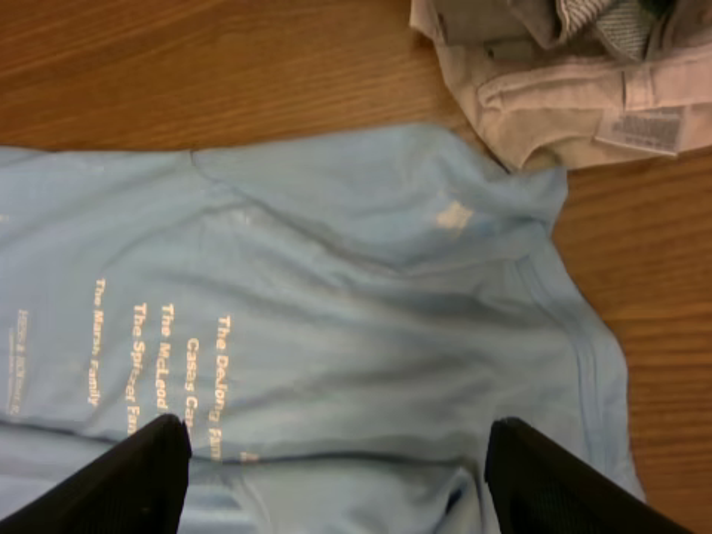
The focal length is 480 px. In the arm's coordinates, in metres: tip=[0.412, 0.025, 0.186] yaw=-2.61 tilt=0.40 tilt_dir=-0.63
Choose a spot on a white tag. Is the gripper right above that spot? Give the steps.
White tag: pixel (643, 131)
Where the gripper would land: (392, 305)
Gap right in the picture ≈ 0.119 m
Gap up in the picture ≈ 0.092 m
Picture right, in the arm's axes = (cos(yaw), sin(yaw)) = (cos(-2.61), sin(-2.61)) = (-0.862, -0.507)
Picture up, in the arm's axes = (-sin(yaw), cos(yaw)) = (0.507, -0.862)
Move = gap right * picture right + gap up * picture up = 0.119 * (-0.862, -0.507) + 0.092 * (0.507, -0.862) = (-0.056, -0.140) m
Goal = tip + move = (0.412, 0.025) + (-0.056, -0.140) = (0.356, -0.115) m
Distance to move = sqrt((-0.056)^2 + (-0.140)^2) = 0.151 m
Lined up (within 0.02 m)? 0.151 >= 0.02, so no
